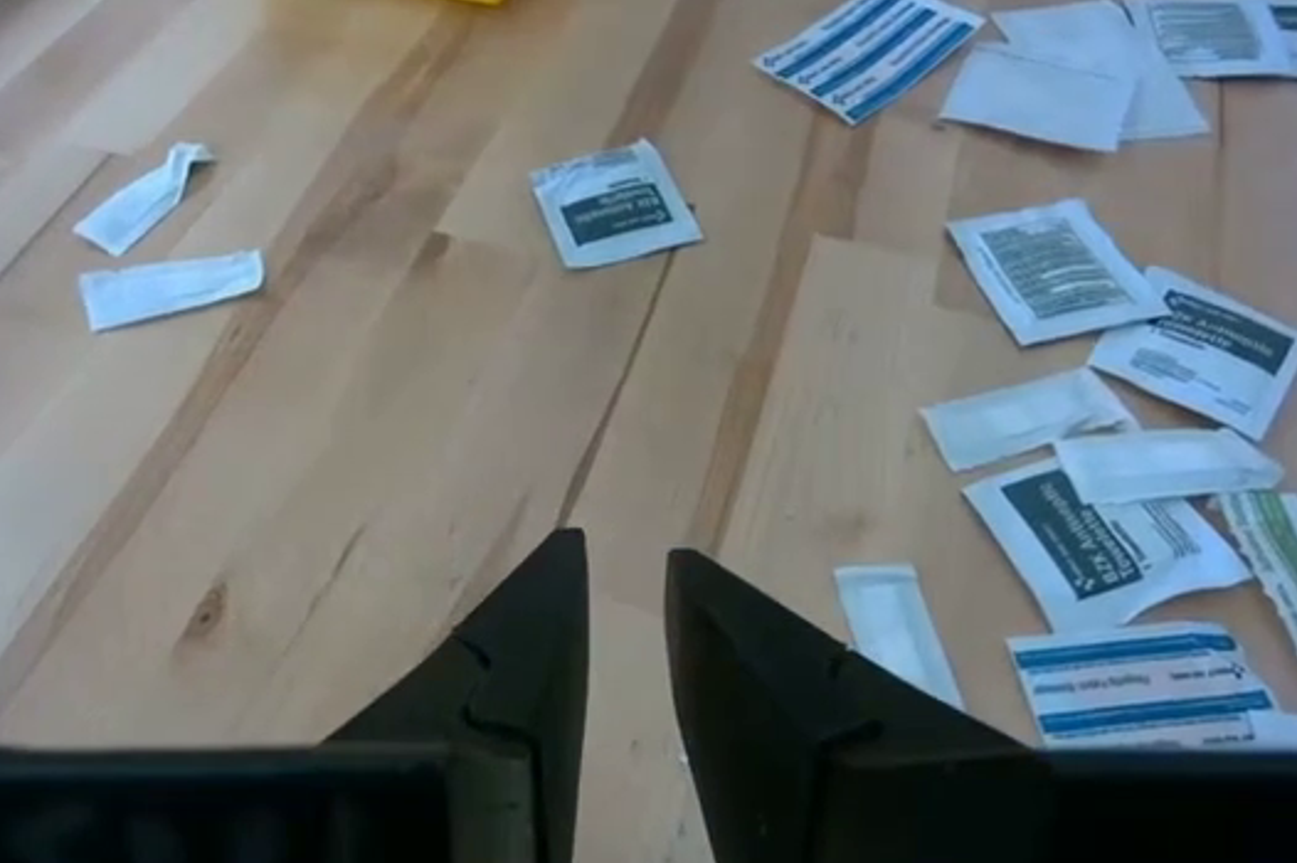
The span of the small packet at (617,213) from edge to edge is 5.0cm.
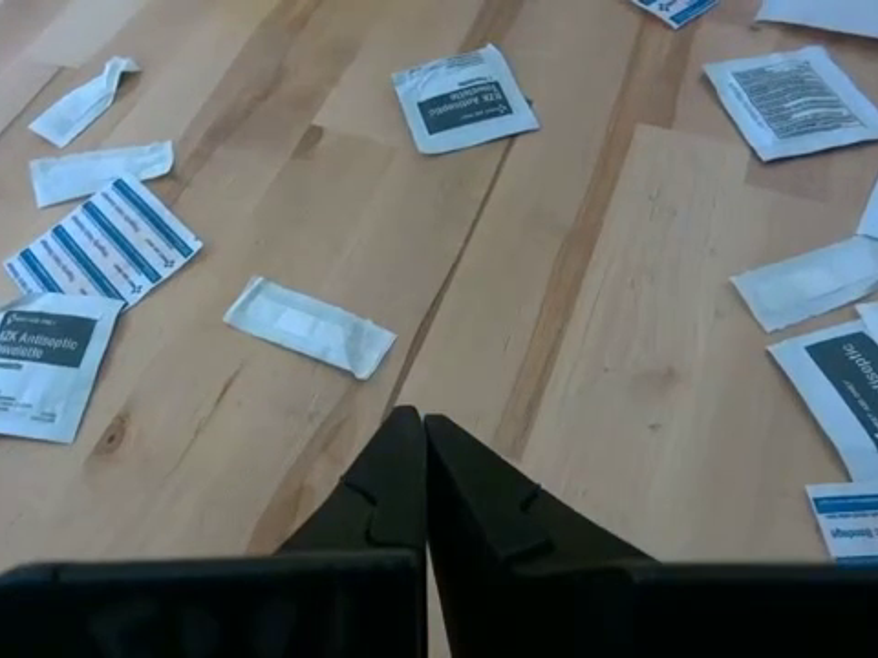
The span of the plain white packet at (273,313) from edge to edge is 2.0cm.
